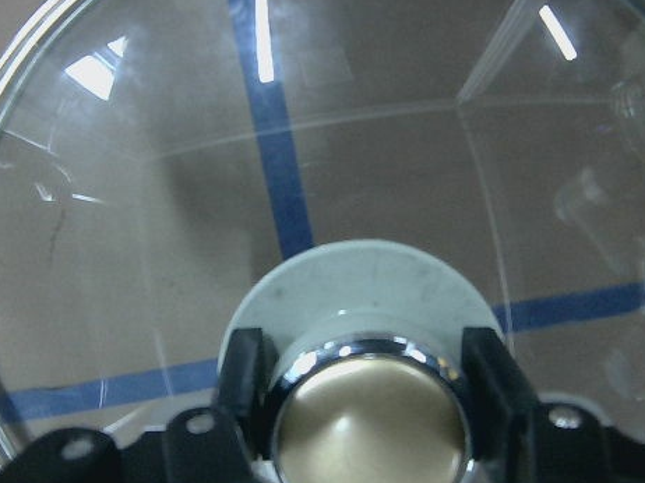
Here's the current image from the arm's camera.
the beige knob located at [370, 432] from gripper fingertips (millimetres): 28
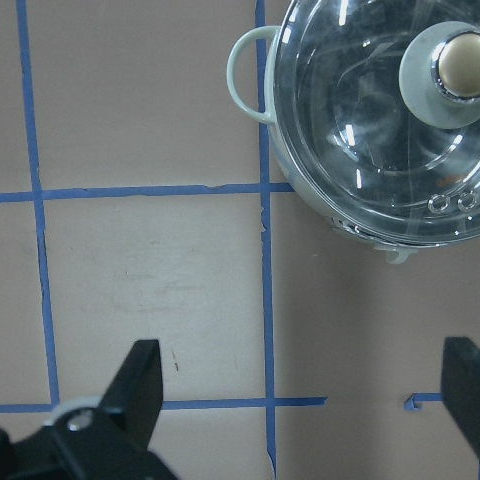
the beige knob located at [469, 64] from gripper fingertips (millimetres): 220
